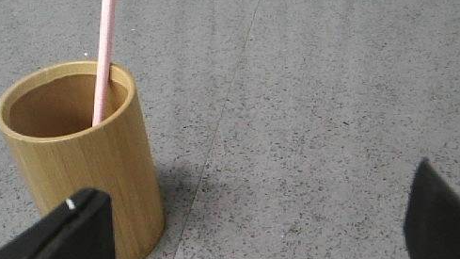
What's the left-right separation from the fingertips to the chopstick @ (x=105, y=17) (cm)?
9.7 cm to the left
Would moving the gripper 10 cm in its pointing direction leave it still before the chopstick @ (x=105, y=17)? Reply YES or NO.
YES
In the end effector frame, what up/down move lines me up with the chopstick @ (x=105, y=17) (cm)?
0.9 cm up
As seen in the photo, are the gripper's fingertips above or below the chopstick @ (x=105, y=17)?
below
